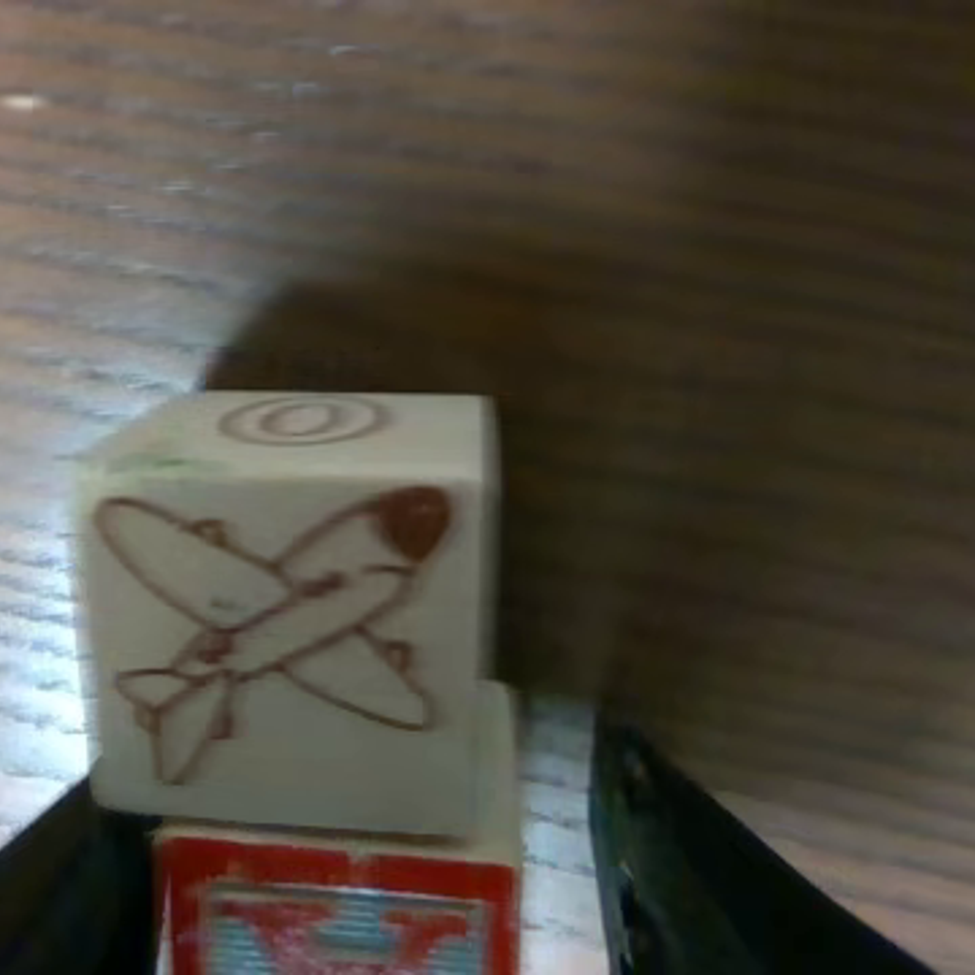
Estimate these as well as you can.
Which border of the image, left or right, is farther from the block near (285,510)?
Right
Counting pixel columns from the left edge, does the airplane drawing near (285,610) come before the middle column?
Yes
